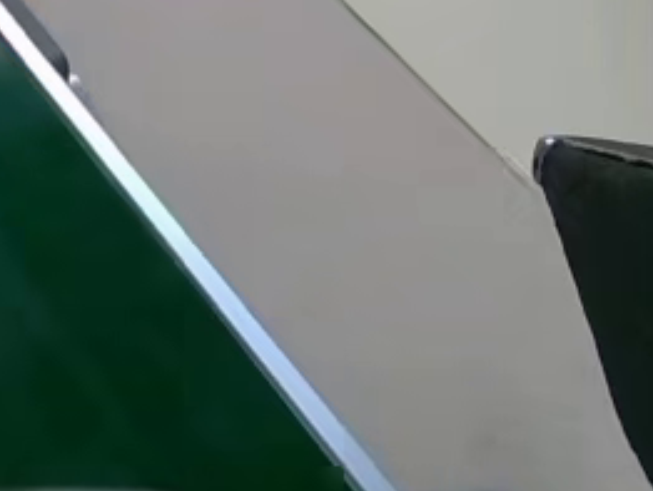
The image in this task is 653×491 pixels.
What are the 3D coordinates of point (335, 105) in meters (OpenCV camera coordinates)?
(0.003, -0.047, 0.337)

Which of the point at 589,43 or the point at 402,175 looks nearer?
the point at 402,175

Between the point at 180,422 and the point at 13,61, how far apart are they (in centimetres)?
10.1

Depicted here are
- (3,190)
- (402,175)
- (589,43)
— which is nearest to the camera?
(3,190)

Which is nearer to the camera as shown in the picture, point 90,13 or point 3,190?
point 3,190

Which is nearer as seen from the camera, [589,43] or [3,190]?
[3,190]

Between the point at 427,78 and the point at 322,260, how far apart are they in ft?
0.281

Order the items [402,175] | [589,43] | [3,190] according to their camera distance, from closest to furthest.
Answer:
1. [3,190]
2. [402,175]
3. [589,43]

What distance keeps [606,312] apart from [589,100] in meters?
0.274

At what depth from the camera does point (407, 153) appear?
0.333m

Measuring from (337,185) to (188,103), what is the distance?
56 mm

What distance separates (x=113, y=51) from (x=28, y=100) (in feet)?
0.337

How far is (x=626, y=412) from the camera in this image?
9.7cm

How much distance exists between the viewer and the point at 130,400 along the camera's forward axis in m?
0.196

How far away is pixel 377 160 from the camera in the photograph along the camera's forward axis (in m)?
0.328

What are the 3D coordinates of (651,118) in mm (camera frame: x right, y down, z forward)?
(110, -45, 358)

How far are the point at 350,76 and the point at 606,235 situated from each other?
0.255 m

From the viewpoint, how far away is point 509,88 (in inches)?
14.01

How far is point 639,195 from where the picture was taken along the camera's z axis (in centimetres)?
9.0

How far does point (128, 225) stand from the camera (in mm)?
218

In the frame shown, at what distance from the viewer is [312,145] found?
32.7cm

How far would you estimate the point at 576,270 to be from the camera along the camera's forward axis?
10.5 centimetres

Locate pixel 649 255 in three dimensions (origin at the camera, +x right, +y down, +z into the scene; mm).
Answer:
(27, 0, 89)
